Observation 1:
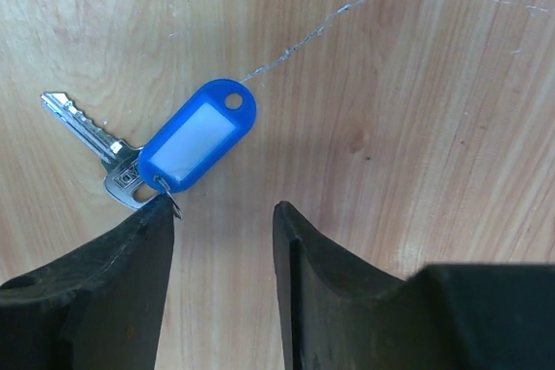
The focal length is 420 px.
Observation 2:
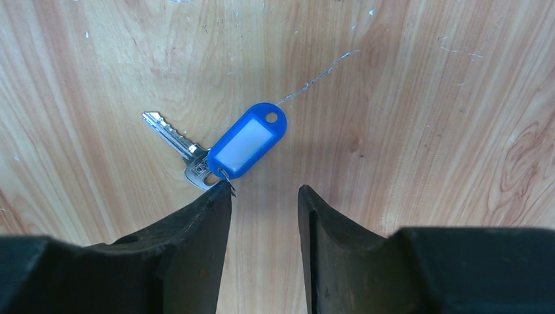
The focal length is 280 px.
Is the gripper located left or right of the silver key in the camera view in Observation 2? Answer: right
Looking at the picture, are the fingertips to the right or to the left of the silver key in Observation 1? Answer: right
